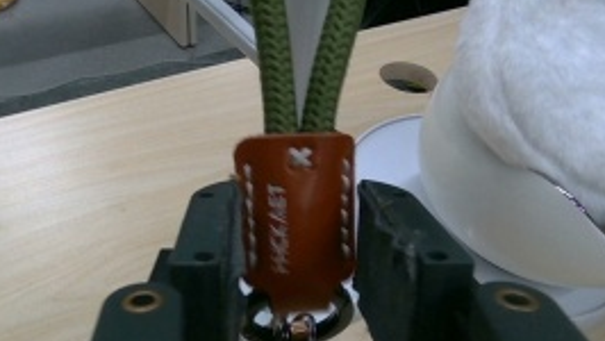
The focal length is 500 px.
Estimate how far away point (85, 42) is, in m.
1.693
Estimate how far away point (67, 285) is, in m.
0.249
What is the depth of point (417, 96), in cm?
39.7
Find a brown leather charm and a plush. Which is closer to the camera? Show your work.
Brown leather charm: pixel (294, 167), depth: about 9.5 cm
Plush: pixel (594, 73), depth: about 18.3 cm
Depths: 9.5 < 18.3
Answer: brown leather charm
